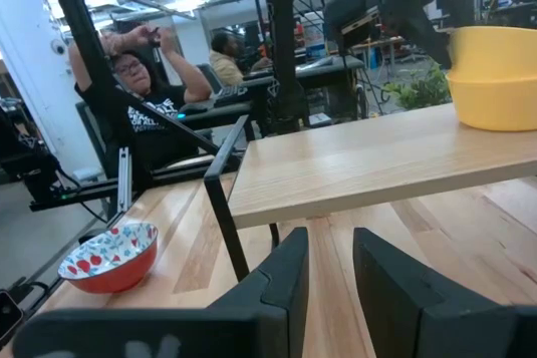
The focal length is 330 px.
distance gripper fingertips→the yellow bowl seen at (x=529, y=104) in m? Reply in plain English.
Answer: I'd put it at 0.247 m.
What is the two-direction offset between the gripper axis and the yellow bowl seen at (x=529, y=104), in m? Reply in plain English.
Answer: To line the gripper up with the yellow bowl seen at (x=529, y=104) in its own frame, it should move 0.176 m right and 0.022 m up.
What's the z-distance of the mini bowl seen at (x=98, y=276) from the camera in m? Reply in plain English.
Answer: The mini bowl seen at (x=98, y=276) sits about 0.374 m away.
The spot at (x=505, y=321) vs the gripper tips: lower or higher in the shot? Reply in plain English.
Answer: The spot at (x=505, y=321) is lower in the shot.
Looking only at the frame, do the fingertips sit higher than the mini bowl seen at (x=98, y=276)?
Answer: Yes.
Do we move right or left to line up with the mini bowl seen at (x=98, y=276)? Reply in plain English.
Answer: From what I can see, left.
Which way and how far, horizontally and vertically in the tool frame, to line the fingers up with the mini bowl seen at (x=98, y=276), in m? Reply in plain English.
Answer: The sideways and vertical offset from the gripper's axis to the mini bowl seen at (x=98, y=276) is 0.244 m left and 0.178 m down.
